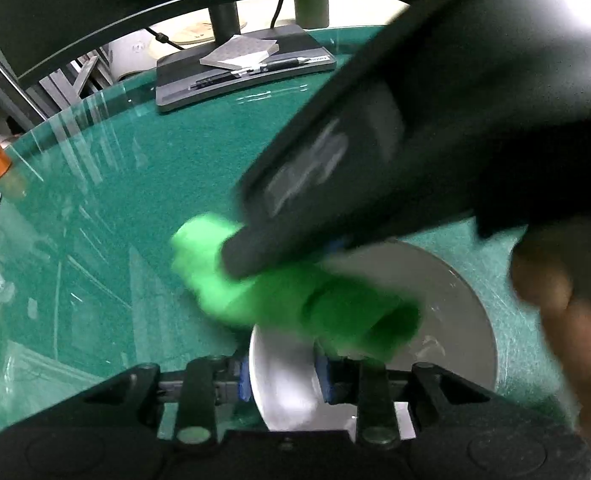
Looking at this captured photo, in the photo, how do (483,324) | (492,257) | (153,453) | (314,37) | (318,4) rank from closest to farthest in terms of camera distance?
(153,453) → (483,324) → (492,257) → (314,37) → (318,4)

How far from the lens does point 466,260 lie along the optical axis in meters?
0.191

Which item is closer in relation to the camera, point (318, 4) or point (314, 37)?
point (314, 37)

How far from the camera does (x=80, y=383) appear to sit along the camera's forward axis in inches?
6.13

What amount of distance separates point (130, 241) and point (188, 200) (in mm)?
54

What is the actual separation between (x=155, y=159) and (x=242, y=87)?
0.123 meters

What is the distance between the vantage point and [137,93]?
1.114 ft

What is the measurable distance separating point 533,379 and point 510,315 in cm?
4.6

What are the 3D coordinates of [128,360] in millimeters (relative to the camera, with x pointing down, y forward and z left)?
(72, 166, 104)

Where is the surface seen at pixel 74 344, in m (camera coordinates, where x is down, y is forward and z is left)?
(0.068, 0.171, 0.153)

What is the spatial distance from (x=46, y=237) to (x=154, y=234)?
125 millimetres

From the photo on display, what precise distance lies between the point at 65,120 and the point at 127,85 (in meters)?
0.103

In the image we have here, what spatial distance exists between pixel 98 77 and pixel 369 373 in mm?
1697

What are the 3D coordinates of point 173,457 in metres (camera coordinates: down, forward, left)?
(0.043, 0.049, 0.025)

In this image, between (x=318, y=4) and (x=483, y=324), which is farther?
(x=318, y=4)

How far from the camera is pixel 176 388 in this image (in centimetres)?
8.6

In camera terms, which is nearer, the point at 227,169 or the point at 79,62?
the point at 227,169

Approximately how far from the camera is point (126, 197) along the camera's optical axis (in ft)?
0.782

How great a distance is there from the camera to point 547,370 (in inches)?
5.71

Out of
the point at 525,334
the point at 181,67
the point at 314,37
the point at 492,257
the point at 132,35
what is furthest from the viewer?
the point at 132,35

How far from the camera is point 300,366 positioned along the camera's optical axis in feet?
0.446

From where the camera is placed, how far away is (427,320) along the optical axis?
146mm

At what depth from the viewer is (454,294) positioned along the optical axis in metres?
0.136
